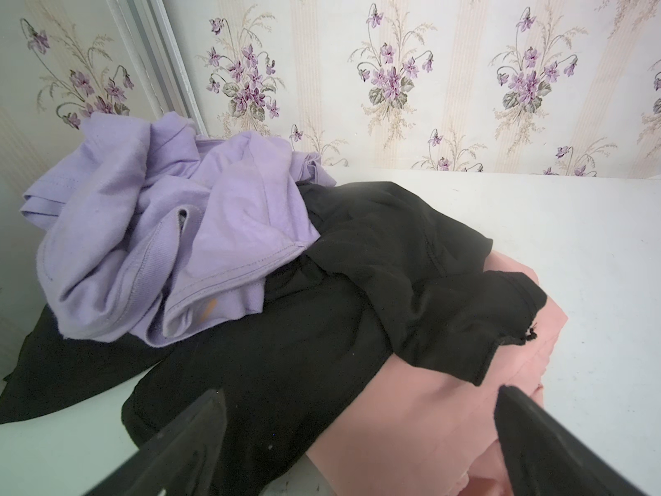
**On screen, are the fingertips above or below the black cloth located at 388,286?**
below

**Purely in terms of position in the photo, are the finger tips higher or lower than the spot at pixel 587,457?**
higher

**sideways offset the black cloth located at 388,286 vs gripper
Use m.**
0.019 meters to the right

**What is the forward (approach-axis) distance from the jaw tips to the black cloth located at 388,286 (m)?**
around 0.091 meters

